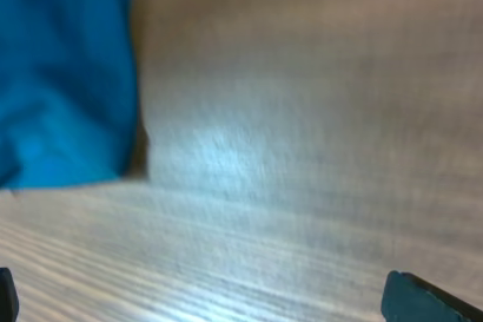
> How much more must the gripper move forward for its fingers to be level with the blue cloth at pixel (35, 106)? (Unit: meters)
Only counting the approach direction, the blue cloth is forward of the fingertip plane by 0.196 metres.
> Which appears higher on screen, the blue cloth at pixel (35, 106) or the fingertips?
In the image, the blue cloth at pixel (35, 106) appears higher than the fingertips.
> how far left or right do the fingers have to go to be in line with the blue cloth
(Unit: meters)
Measured left/right from the fingertips, the blue cloth sits 0.129 metres to the left.
